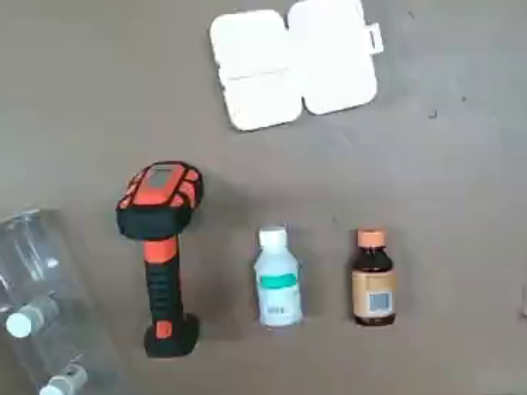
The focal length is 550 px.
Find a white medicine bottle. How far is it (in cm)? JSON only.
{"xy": [275, 278], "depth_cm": 55.9}
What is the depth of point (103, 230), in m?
0.599
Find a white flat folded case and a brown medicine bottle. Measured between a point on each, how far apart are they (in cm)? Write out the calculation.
White flat folded case: at (292, 55), depth ≈ 54.1 cm
Brown medicine bottle: at (372, 278), depth ≈ 56.0 cm
Difference in the image plane ≈ 23.7 cm
Depth difference = 56.0 - 54.1 = 1.9 cm
Straight-line distance = √(difference in the image plane² + depth difference²) = √(23.7² + 1.9²) = 23.8 cm
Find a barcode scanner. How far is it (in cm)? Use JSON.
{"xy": [162, 253], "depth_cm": 51.8}
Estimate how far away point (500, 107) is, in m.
0.561
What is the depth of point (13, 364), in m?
0.632
